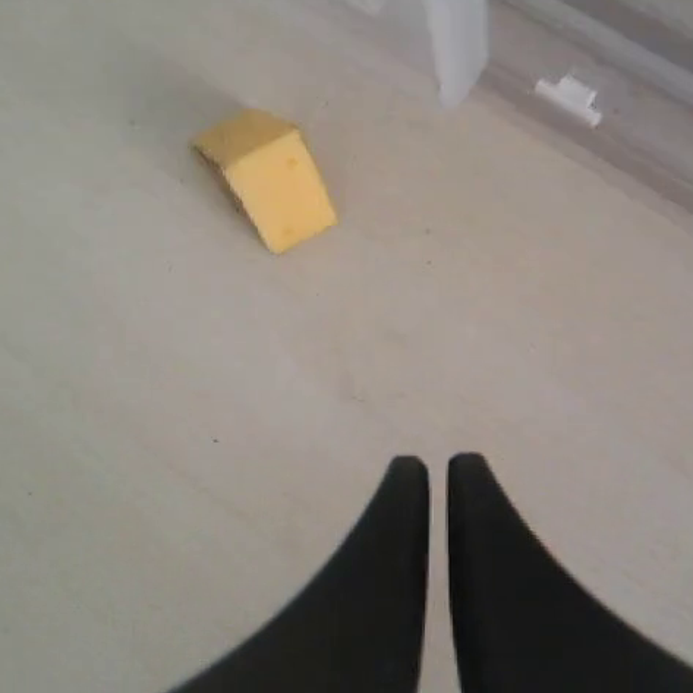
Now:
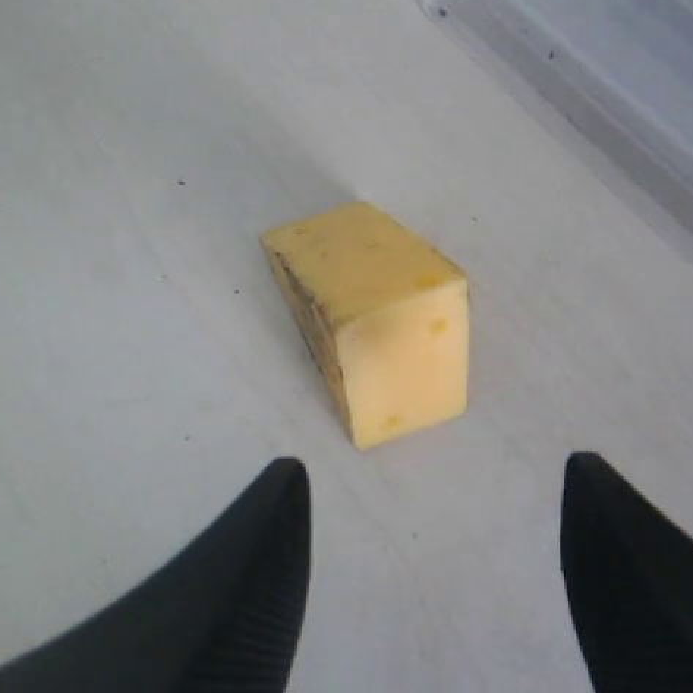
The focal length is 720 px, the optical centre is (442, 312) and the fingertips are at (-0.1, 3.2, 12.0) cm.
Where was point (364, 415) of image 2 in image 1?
[266, 229]
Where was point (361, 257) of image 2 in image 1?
[243, 134]
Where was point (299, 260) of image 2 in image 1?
[208, 146]
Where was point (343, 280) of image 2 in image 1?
[228, 146]
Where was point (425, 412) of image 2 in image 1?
[308, 223]
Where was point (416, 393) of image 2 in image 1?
[297, 211]
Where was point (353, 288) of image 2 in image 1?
[235, 149]
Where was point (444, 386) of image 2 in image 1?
[312, 204]
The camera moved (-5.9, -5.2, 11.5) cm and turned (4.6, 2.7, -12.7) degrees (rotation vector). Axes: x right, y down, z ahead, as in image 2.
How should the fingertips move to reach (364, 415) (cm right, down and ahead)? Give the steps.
Same point in image 1: (266, 229)
Lens distortion: small
With the camera's turn undone = (266, 229) rotated by (-4.6, -2.7, 12.7) degrees = (248, 246)
Parallax in y = 246 - 415 = -169 px
Pixels from centre = 246 - 312 = -66 px
Depth = (focal length × move down - pixels from centre × move ahead) / parallax = (720 × (-5.2) - (-66) × 11.5) / (-169) = (-3744 - (-759)) / (-169) = -2985 / (-169) = 17.7 cm
Right of the camera = (x - centre x) × depth / focal length = (364 - 442) × 17.7 / 720 = -1.9 cm
Down from the camera = (y - centre y) × depth / focal length = (415 - 312) × 17.7 / 720 = 2.5 cm
From the fingertips = (right, down, depth) - fingertips = (-1.9, 2.5, 17.7) - (-0.1, 3.2, 12.0) = (-1.8, -0.7, 5.7) cm
Would closing now pinch that exact spot? no
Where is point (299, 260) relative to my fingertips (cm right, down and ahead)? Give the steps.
Same point in image 1: (208, 146)
Lens distortion: small
With the camera's turn undone = (208, 146) rotated by (-4.6, -2.7, 12.7) degrees = (211, 153)
Parallax in y = 153 - 260 = -107 px
Pixels from centre = 153 - 312 = -159 px
Depth = (focal length × move down - pixels from centre × move ahead) / parallax = (720 × (-5.2) - (-159) × 11.5) / (-107) = (-3744 - (-1828.5)) / (-107) = -1915.5 / (-107) = 17.9 cm
Right of the camera = (x - centre x) × depth / focal length = (299 - 442) × 17.9 / 720 = -3.6 cm
Down from the camera = (y - centre y) × depth / focal length = (260 - 312) × 17.9 / 720 = -1.3 cm
From the fingertips = (right, down, depth) - fingertips = (-3.6, -1.3, 17.9) - (-0.1, 3.2, 12.0) = (-3.5, -4.5, 5.9) cm
Would closing now pinch that exact spot? no
